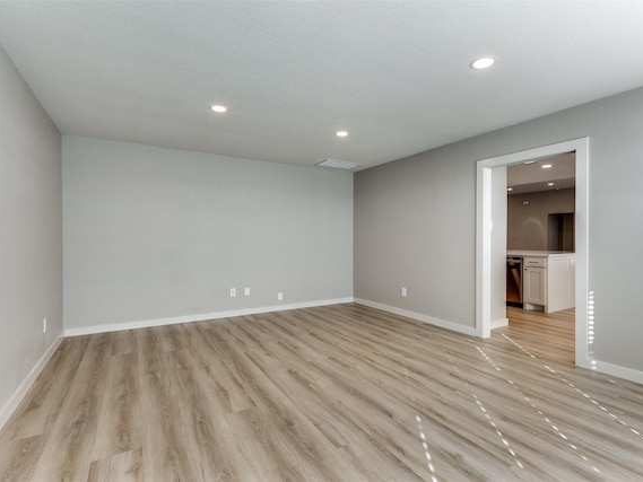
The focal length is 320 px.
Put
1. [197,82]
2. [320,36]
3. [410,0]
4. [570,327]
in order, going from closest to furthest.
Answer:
[410,0]
[320,36]
[197,82]
[570,327]

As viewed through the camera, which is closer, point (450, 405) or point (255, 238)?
point (450, 405)

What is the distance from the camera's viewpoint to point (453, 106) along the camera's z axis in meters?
3.01

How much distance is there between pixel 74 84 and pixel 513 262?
20.8 feet

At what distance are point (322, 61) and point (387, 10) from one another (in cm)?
61

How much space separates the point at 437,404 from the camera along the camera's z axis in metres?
2.29

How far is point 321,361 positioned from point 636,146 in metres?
3.27

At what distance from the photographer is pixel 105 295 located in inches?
160

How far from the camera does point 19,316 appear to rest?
7.76 feet

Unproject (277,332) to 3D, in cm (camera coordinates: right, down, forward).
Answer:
(-55, 115, 408)

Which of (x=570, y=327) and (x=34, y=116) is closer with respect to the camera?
(x=34, y=116)

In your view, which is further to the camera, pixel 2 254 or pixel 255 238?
pixel 255 238

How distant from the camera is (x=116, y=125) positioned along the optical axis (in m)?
3.54

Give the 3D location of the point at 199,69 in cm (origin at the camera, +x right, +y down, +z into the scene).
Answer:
(-89, -125, 236)

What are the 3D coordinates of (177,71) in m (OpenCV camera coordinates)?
(-1.06, -1.25, 2.39)

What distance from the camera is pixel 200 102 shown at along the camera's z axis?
2.92 metres

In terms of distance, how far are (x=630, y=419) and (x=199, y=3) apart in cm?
358

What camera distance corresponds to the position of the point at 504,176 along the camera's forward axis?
179 inches

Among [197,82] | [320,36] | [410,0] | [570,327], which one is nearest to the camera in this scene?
[410,0]

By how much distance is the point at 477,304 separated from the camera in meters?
3.91

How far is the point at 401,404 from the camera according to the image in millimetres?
2288

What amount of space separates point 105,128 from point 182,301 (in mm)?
2349

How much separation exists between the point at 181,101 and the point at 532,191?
848 centimetres
